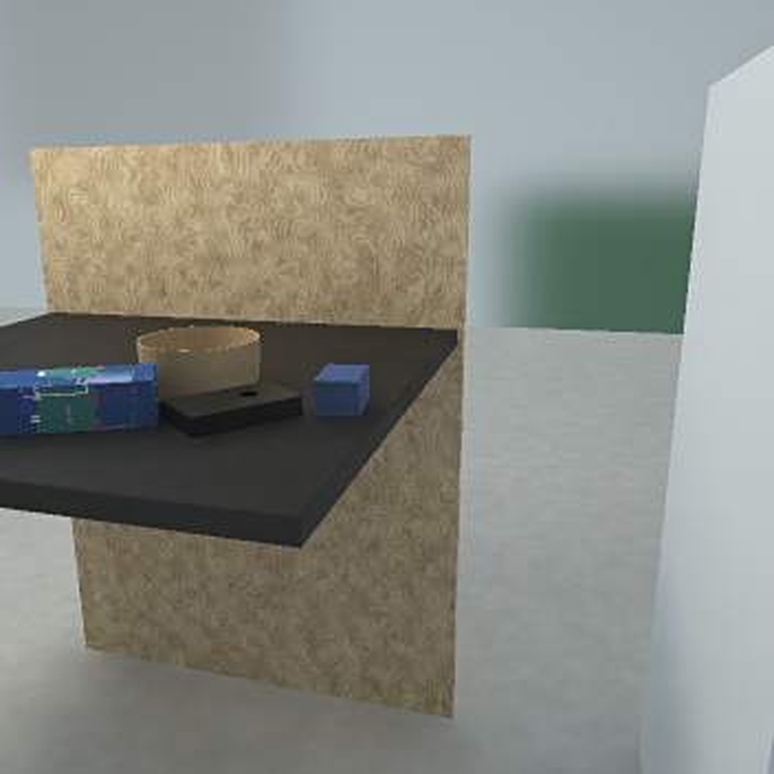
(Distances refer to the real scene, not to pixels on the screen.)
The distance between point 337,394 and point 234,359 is 13.9 cm.
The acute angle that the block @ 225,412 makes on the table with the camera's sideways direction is 38 degrees.
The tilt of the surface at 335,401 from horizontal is 90 degrees.
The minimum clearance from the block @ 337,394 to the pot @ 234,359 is 8.9 cm.
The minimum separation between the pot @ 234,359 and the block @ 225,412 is 1.4 cm.
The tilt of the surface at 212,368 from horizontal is 87 degrees.
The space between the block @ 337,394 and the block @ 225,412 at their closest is 1.3 cm.
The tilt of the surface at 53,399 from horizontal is 90 degrees.
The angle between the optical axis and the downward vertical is 75 degrees.
